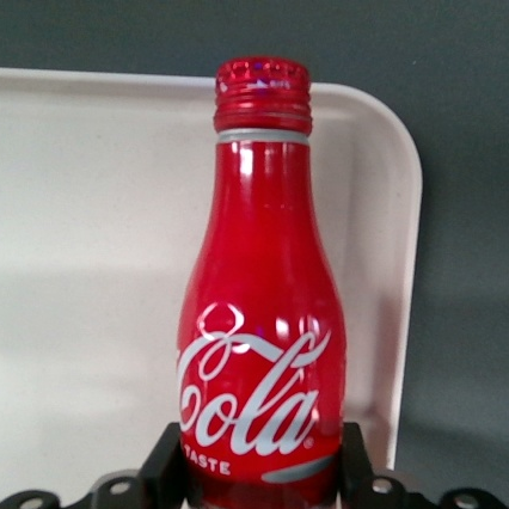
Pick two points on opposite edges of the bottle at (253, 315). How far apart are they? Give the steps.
Actual size ~ 4.4 cm
Endpoints: (181, 315), (342, 315)
Size in pixels = 342 - 181 = 161 px
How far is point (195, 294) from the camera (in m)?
0.123
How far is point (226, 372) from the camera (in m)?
0.115
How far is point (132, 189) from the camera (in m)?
0.179
